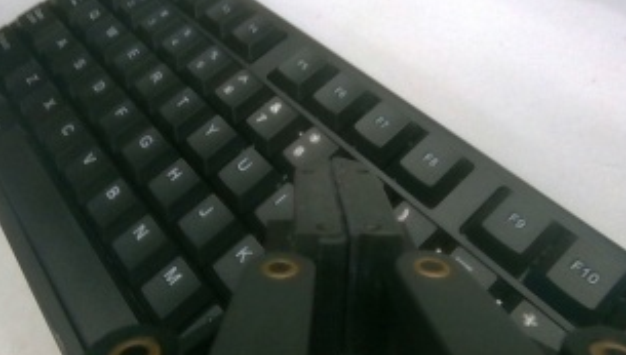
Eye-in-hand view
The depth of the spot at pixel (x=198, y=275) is 0.127 m.
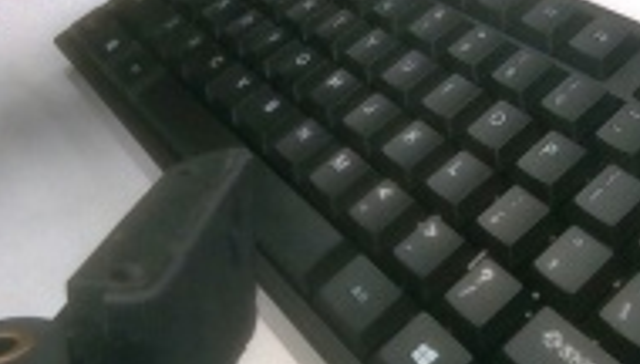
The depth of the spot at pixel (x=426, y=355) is 0.159 m.
